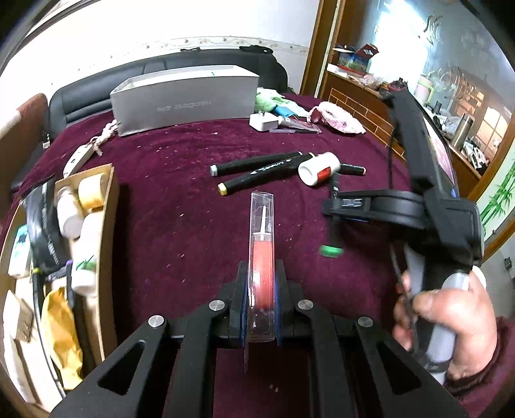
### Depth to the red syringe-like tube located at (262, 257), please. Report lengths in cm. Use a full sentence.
The range from the camera to the red syringe-like tube located at (262, 257) is 10.8 centimeters.

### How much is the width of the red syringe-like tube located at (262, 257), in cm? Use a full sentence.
The physical width of the red syringe-like tube located at (262, 257) comes out to 1.4 centimeters.

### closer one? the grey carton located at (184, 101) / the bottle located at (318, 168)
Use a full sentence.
Out of the grey carton located at (184, 101) and the bottle located at (318, 168), closest to the camera is the bottle.

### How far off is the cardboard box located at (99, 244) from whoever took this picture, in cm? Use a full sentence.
Seen from the camera, the cardboard box located at (99, 244) lies at a depth of 12.8 centimeters.

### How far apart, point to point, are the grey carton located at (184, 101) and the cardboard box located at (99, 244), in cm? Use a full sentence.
The distance of the grey carton located at (184, 101) from the cardboard box located at (99, 244) is about 29.2 centimeters.

